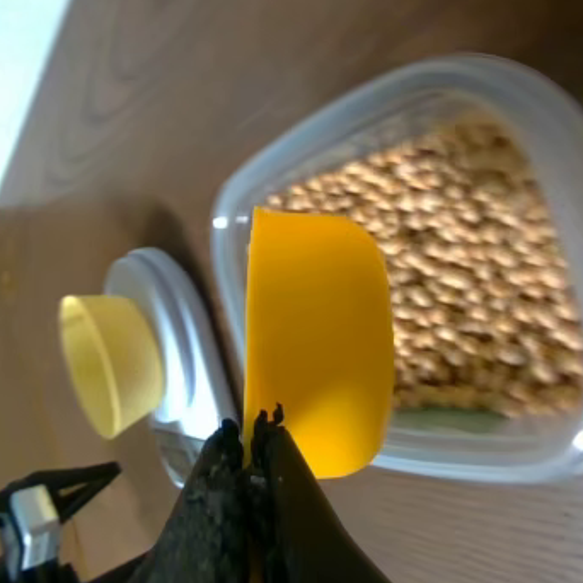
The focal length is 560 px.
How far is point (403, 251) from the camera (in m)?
0.20
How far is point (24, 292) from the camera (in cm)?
104.0
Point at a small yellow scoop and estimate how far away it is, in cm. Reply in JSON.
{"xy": [317, 312], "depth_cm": 11.3}
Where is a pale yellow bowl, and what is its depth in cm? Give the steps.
Position in the image: (109, 345)
Edges: (96, 297), (131, 424)
Size in pixels = sqrt((131 - 96)^2 + (424 - 297)^2) = 132 px
True size: about 10.1 cm
Distance = focal length * true size / size in pixels = 560 * 10.1 / 132 = 42.8 cm
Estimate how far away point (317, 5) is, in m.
0.27
